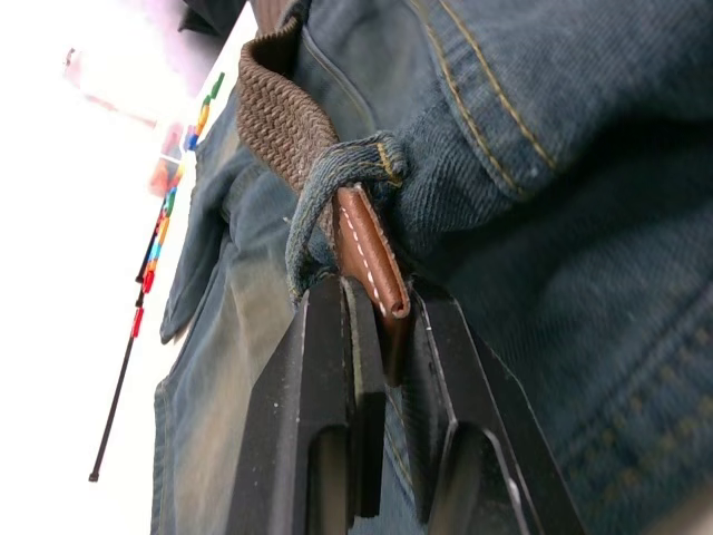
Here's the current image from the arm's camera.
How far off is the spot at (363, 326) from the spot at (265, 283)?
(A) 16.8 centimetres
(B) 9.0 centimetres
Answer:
A
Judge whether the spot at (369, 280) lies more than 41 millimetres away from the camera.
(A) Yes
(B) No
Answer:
A
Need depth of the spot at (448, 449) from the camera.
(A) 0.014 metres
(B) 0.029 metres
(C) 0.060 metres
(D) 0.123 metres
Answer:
C
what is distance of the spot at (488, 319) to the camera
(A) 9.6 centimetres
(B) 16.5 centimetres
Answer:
A
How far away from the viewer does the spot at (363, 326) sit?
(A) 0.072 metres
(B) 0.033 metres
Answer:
A
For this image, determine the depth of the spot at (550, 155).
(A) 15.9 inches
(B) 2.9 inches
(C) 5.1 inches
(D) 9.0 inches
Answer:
B
